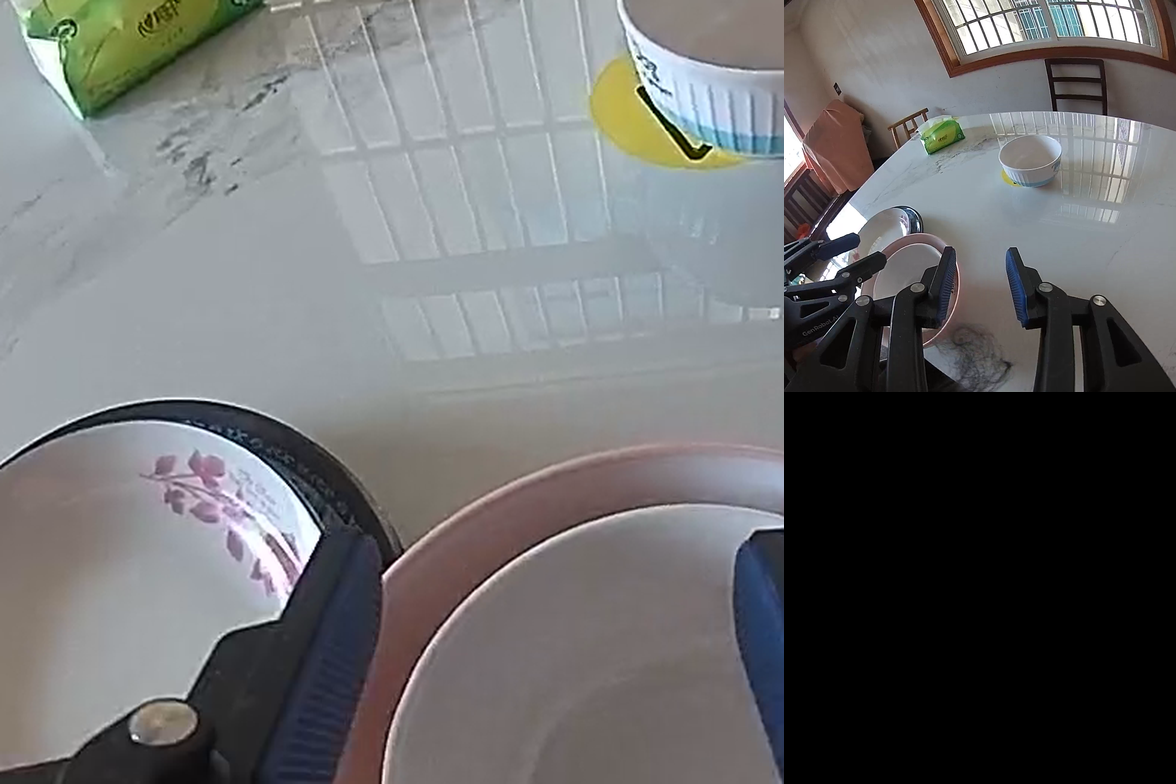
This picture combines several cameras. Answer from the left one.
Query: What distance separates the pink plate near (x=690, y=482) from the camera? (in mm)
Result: Roughly 178 mm.
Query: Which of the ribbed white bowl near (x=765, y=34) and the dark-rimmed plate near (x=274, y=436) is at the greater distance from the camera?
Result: Probably the ribbed white bowl.
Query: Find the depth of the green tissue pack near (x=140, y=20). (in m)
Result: It's 0.452 m away.
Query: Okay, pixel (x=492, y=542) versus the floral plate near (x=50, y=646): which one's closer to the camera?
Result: Pixel (x=492, y=542) is the nearer one.
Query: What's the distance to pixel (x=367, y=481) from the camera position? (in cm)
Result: Roughly 29.1 cm from the viewpoint.
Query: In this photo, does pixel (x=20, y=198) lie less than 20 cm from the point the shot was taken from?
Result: No
